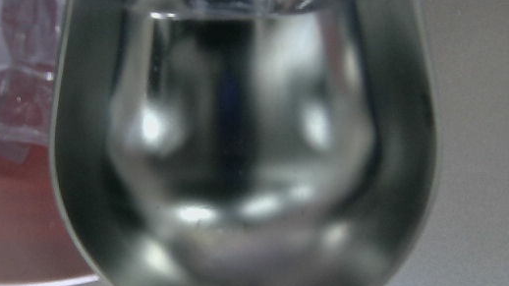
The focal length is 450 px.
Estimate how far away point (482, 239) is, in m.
0.289
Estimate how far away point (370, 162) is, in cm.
12.7
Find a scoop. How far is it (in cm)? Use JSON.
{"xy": [244, 199], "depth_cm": 13.0}
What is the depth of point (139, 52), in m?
0.133
